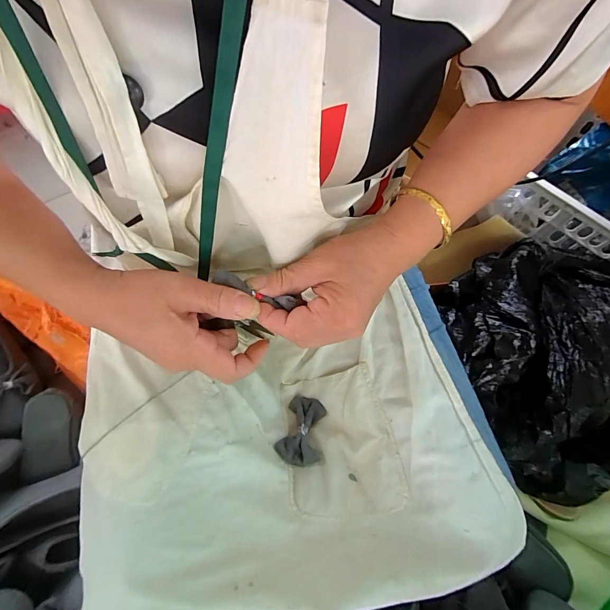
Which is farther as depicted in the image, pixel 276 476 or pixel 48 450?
pixel 48 450

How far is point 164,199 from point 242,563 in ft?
0.999

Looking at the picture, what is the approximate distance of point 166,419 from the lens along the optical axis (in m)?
0.307

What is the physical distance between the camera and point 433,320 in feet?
1.233

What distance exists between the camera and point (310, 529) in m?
0.325

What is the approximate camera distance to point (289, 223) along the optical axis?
7.92 inches

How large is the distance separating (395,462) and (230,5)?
14.27 inches

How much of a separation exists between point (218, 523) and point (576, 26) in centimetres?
44.8

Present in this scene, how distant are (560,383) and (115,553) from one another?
22.10 inches

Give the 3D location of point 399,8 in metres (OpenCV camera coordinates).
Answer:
(0.043, -0.134, 0.151)

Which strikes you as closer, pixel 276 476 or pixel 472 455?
pixel 472 455

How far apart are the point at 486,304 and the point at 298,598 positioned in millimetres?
472

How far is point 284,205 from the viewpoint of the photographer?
0.601 ft

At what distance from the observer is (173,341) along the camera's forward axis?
23.7 cm

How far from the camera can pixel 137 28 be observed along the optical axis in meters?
0.142

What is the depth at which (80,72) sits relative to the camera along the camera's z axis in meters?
0.152

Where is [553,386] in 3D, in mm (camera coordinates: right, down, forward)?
(358, 117, 483)

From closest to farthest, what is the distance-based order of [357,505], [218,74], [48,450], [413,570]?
[218,74] < [413,570] < [357,505] < [48,450]

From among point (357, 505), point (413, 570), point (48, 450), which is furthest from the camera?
point (48, 450)

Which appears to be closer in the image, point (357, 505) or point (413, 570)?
point (413, 570)

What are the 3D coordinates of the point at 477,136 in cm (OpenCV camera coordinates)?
(13.1, -12.8, 25.5)

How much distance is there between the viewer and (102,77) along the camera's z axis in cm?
14.9

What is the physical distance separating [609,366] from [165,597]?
1.840 feet
